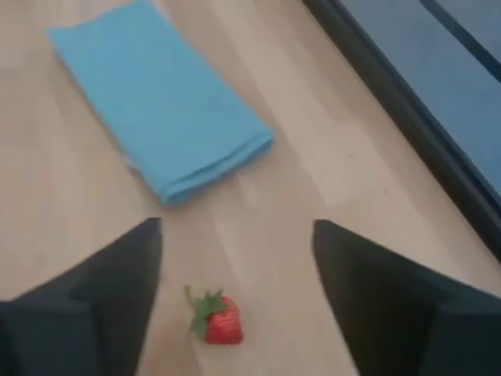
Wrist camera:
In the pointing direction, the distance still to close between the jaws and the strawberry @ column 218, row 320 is 3 in.
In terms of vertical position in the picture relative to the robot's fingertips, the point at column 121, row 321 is further down.
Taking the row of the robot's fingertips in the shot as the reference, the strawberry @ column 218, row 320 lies below it.
